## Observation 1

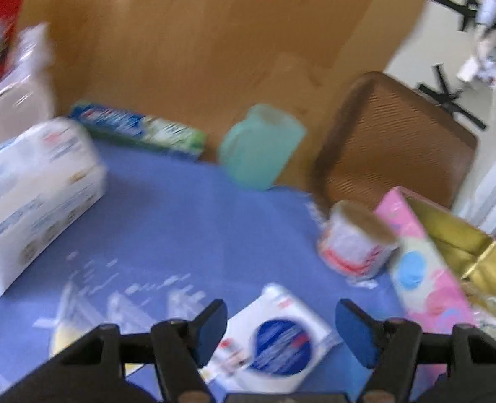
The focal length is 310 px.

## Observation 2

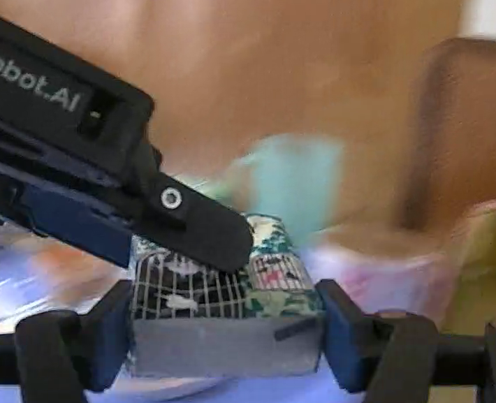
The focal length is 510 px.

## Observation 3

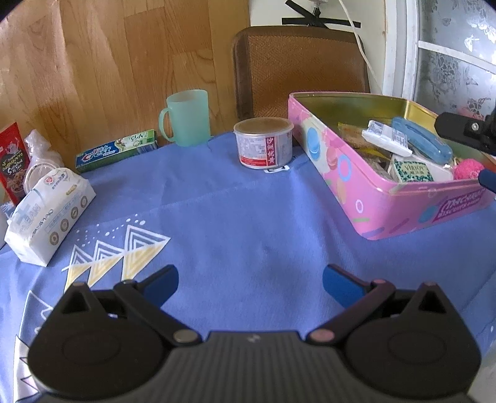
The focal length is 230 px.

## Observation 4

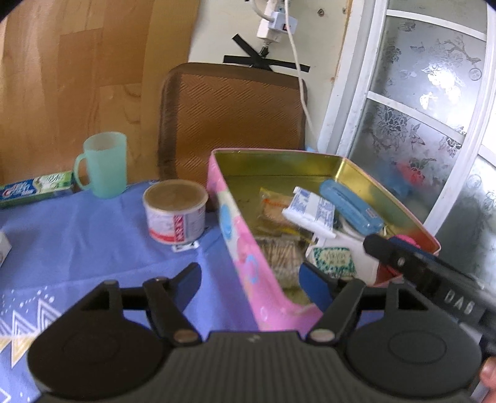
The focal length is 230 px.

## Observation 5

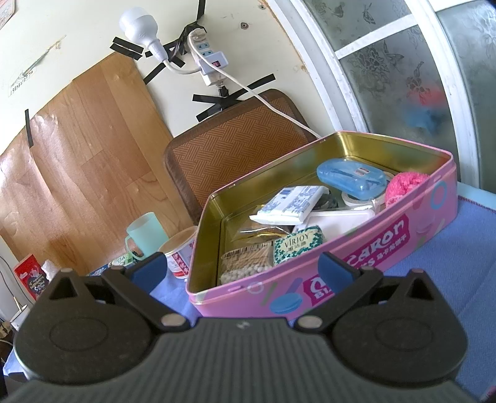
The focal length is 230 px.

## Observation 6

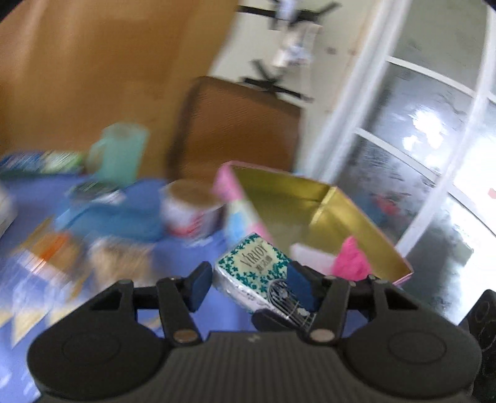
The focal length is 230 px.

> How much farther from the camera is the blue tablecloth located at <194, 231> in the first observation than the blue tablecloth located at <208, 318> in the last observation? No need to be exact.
72 mm.
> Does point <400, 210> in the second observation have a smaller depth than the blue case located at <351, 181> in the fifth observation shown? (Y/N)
N.
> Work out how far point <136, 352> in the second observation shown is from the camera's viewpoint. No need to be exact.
Approximately 116 mm.
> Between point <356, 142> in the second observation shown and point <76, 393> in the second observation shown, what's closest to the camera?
Point <76, 393> in the second observation shown.
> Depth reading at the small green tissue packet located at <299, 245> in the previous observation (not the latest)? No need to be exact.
Approximately 231 mm.
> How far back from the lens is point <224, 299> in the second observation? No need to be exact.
Approximately 124 mm.
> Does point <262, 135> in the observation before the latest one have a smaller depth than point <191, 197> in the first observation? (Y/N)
N.
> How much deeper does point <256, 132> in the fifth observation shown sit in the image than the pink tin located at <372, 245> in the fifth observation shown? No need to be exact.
Approximately 382 mm.
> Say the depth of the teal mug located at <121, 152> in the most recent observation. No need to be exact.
Approximately 339 mm.
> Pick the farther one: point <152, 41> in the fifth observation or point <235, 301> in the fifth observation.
Point <152, 41> in the fifth observation.
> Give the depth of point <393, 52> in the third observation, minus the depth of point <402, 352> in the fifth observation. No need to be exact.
415 mm.
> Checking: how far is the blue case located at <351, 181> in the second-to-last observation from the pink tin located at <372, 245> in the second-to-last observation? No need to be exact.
Approximately 149 mm.
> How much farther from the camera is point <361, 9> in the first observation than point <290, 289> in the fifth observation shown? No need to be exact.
215 mm.
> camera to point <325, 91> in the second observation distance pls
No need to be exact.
Approximately 574 mm.
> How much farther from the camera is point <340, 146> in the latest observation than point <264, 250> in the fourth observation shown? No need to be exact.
430 mm.
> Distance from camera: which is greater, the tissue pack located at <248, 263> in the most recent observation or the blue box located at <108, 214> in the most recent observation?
The blue box.
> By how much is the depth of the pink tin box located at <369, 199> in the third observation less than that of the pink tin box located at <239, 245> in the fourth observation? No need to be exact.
58 mm.
